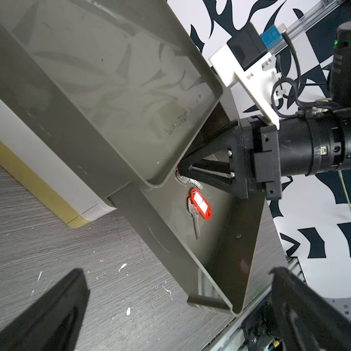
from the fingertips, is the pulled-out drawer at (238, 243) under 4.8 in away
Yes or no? no
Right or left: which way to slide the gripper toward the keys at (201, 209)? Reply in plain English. Relative to my fingers, the keys at (201, 209) is on my right.
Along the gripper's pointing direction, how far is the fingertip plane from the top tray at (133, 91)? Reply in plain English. Depth-wise, along the approach, the top tray at (133, 91) lies in front of the fingers by 11.7 cm.
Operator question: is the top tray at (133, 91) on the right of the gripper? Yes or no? no
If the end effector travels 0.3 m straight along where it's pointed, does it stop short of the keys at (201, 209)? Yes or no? no
